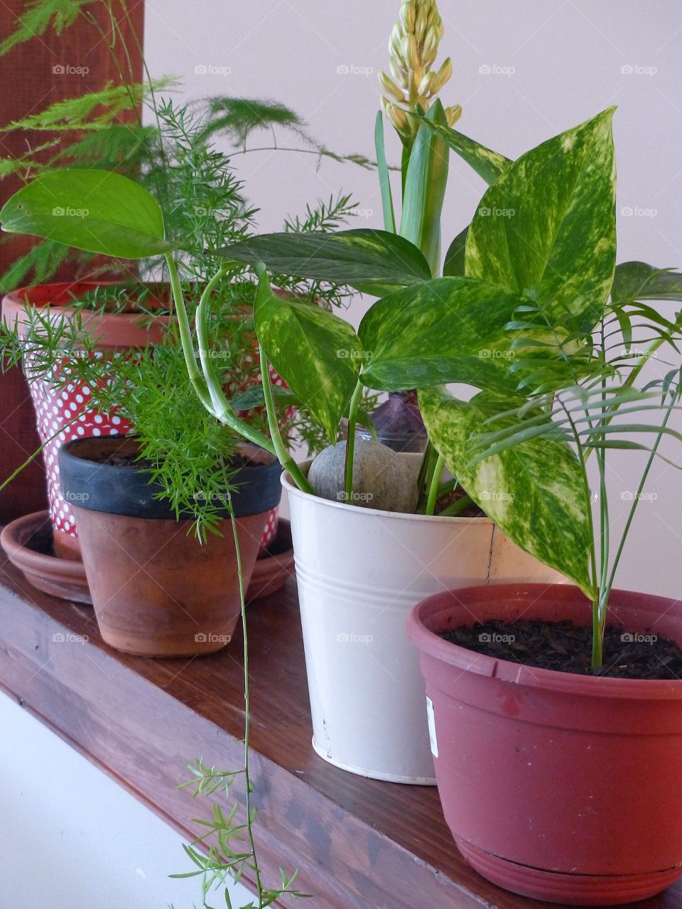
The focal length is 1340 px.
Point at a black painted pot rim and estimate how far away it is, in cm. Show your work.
Location: (141, 492)
Edges: (59, 476), (281, 490)
Apparent size = √((281 − 59)² + (490 − 476)²) = 222 px
Physical size ≈ 11.7 cm
Depth = focal length × physical size / apparent size = 1340 × 11.7 / 222 = 70.6 cm
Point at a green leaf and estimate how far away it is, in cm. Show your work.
Location: (552, 224)
Edges: (532, 297), (599, 113)
Apparent size = √((599 − 532)² + (297 − 113)²) = 196 px
Physical size ≈ 7.6 cm
Depth = focal length × physical size / apparent size = 1340 × 7.6 / 196 = 52.0 cm
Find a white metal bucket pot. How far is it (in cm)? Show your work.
Location: (375, 616)
Edges: (353, 771), (413, 454)
Apparent size = √((413 − 353)² + (771 − 454)²) = 323 px
Physical size ≈ 14.2 cm
Depth = focal length × physical size / apparent size = 1340 × 14.2 / 323 = 58.9 cm
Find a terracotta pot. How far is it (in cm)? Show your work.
Location: (161, 552)
Edges: (67, 445), (232, 633)
Apparent size = √((232 − 67)² + (633 − 445)²) = 250 px
Physical size ≈ 13.3 cm
Depth = focal length × physical size / apparent size = 1340 × 13.3 / 250 = 71.3 cm
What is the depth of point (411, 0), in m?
0.576
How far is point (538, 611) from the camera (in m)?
0.575
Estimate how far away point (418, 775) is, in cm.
60.3
